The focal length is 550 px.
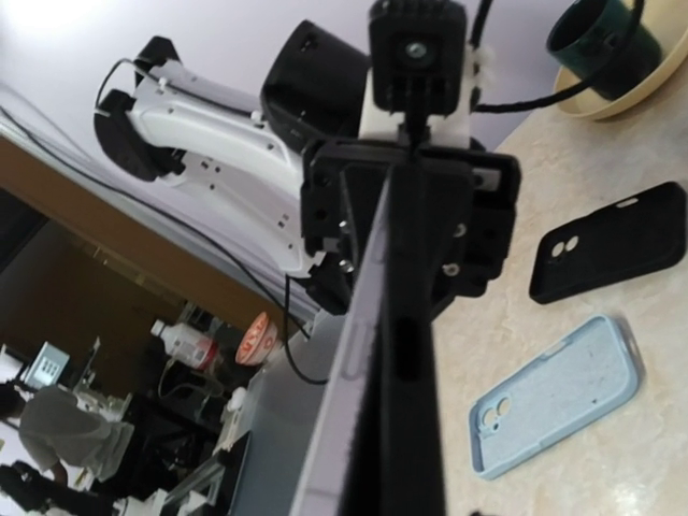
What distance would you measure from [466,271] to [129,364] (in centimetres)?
498.3

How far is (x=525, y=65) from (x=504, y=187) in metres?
0.543

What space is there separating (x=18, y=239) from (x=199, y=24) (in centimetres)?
573.7

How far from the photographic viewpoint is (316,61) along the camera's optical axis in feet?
0.969

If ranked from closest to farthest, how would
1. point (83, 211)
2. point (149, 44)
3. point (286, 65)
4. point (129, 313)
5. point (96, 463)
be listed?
point (286, 65)
point (149, 44)
point (83, 211)
point (96, 463)
point (129, 313)

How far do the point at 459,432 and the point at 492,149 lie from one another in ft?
1.468

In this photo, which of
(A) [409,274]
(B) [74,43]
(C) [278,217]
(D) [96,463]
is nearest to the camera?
(A) [409,274]

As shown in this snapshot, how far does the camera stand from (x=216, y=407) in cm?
351.0

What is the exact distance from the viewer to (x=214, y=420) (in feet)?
11.435

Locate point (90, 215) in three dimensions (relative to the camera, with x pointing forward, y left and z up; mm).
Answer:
(1733, 827, 142)

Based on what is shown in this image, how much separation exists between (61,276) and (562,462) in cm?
584.2

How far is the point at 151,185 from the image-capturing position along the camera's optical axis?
88.9 centimetres

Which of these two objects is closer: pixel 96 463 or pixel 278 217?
pixel 278 217

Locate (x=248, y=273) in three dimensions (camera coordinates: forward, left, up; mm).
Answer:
(925, 153, -26)

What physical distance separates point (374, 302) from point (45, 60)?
2.805ft

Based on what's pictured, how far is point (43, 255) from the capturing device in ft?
17.631

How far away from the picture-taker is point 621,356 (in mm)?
345

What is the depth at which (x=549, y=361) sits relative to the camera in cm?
41.3

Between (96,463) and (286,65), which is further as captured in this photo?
(96,463)

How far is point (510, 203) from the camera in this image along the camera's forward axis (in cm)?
24.2

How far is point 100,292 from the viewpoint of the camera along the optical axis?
542.2cm

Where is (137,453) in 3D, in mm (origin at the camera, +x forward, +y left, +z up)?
(2820, 1110, -1072)

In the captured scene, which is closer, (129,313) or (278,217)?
(278,217)
